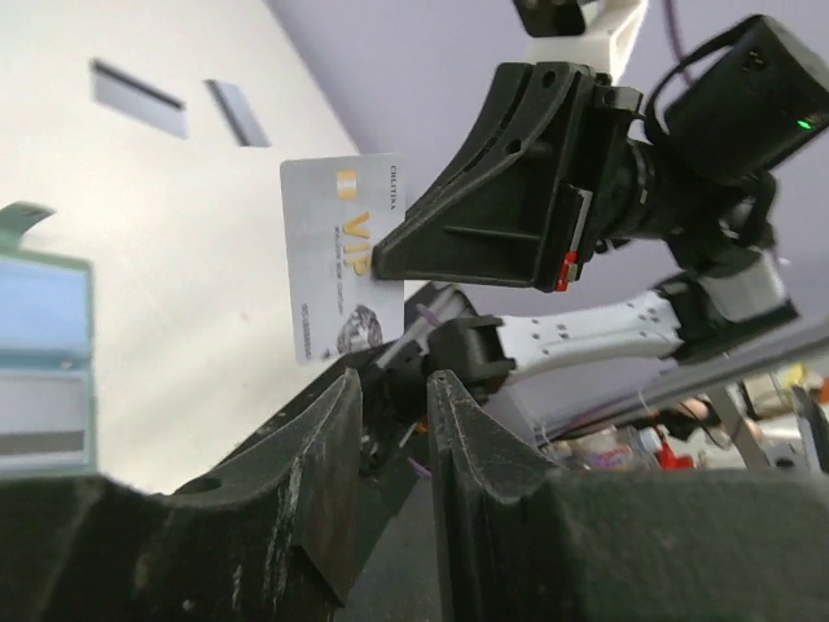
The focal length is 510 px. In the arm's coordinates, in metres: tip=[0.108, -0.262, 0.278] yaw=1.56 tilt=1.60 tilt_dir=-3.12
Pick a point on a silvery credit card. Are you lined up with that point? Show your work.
Silvery credit card: pixel (343, 204)
Going straight down, the gripper lands at: (39, 559)
Offset right in the picture: about -0.021 m, ignoring height (the point only appears right of the landing spot because of the viewpoint)
Offset up in the picture: about 0.076 m
Picture right, in the arm's axes = (cos(yaw), sin(yaw)) = (cos(1.56), sin(1.56)) = (0.011, 1.000)
Picture up, in the arm's axes = (-sin(yaw), cos(yaw)) = (-1.000, 0.011)
Move = offset right * picture right + offset up * picture up = -0.021 * (0.011, 1.000) + 0.076 * (-1.000, 0.011) = (-0.076, -0.020) m
New position = tip + move = (0.108, -0.262) + (-0.076, -0.020) = (0.032, -0.282) m
Distance to move = sqrt((-0.076)^2 + (-0.020)^2) = 0.079 m
Lined up (within 0.02 m)? 0.079 >= 0.02, so no
